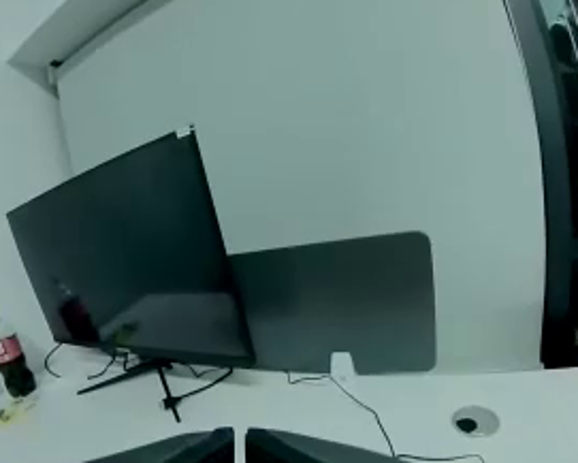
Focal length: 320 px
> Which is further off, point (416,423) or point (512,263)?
point (512,263)
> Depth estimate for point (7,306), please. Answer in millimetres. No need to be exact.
748
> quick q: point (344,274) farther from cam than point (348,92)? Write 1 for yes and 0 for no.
0
